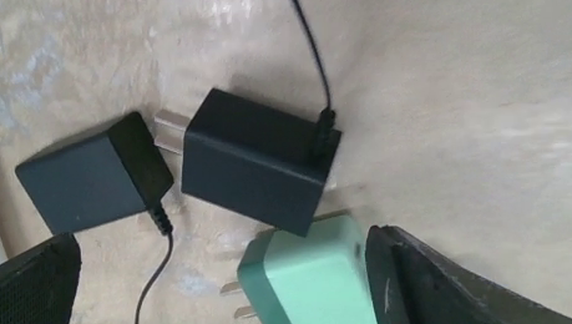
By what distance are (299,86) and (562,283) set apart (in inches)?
4.79

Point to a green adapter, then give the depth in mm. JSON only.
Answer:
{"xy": [309, 279], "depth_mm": 194}

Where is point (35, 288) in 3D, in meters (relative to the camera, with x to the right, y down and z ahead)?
(-0.052, 0.026, 0.108)

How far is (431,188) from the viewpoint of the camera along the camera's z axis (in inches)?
7.81

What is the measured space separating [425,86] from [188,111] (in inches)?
3.47

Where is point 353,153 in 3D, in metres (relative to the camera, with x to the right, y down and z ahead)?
(0.024, -0.003, 0.199)

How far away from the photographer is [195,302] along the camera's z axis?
0.813ft

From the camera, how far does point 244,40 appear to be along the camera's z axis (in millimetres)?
189

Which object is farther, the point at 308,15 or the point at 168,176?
the point at 168,176

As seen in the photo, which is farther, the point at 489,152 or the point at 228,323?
the point at 228,323

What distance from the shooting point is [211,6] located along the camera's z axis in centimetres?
18.7

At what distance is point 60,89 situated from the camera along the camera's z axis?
0.215 metres

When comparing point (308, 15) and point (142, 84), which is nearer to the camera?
point (308, 15)

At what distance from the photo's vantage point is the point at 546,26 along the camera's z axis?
0.167 metres

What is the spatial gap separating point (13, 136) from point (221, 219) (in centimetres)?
10.0

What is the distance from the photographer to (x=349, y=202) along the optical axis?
20.8cm

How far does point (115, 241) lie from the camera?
243 millimetres

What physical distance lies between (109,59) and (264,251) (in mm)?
96
